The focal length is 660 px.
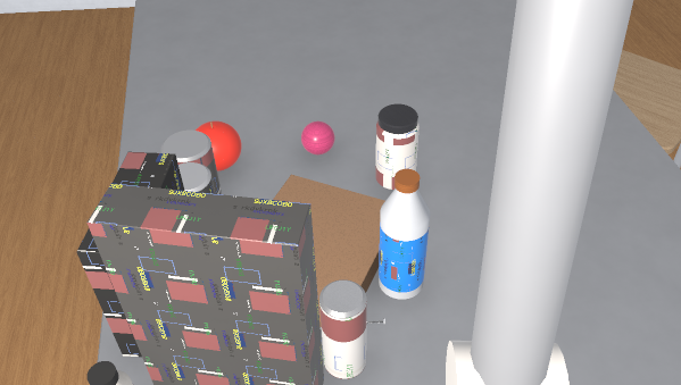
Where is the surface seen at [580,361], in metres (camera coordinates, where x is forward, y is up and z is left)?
(0.822, -0.211, -0.299)

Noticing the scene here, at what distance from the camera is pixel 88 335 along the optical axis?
1934 millimetres

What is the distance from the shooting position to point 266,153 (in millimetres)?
1130

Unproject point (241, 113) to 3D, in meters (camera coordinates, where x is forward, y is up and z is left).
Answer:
(1.217, 0.147, 0.182)

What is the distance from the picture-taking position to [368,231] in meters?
0.940

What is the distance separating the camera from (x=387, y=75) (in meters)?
1.296

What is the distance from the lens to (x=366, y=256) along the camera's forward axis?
90.6 cm

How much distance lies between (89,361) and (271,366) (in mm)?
1354

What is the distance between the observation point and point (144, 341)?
720 mm

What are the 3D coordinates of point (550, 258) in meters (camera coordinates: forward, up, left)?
(0.483, -0.048, -0.154)

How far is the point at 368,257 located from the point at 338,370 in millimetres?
171

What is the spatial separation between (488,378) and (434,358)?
0.868 feet

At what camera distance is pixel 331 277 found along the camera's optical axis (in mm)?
880

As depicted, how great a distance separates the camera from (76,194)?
2375mm

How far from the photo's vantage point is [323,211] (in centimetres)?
97.1
